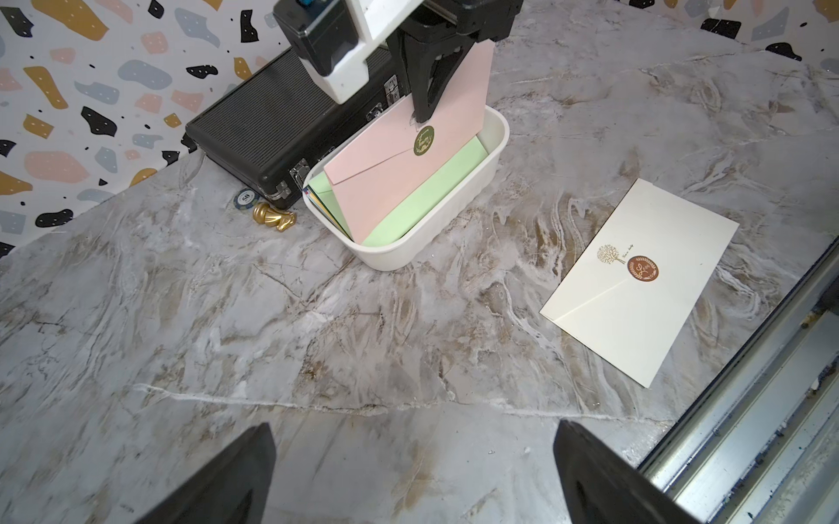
Operator: If a crop box centered on the cream envelope at column 622, row 302 were slid until it was centered on the pink envelope at column 397, row 153, would it slide left or right?
Robot: left
Operator: Numbering the items starting from the image's left edge, which gets number 1, the cream envelope at column 622, row 302 or the pink envelope at column 397, row 153?
Robot: the pink envelope
